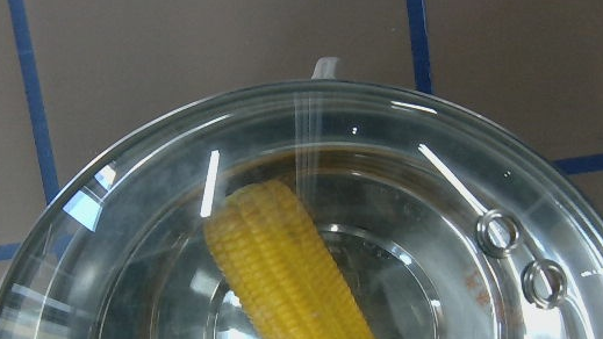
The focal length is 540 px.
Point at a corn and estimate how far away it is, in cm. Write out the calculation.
Pixel: (266, 246)
Opposite edges: (246, 311), (334, 262)
Span in pixels = √((334 - 246)² + (311 - 262)²) = 101 px
Real span ≈ 4.9 cm
Distance from the camera = focal length × real span / span in pixels = 540 × 4.9 / 101 = 26.2 cm
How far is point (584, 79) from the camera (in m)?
0.32
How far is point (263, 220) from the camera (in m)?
0.25
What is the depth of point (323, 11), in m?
0.32
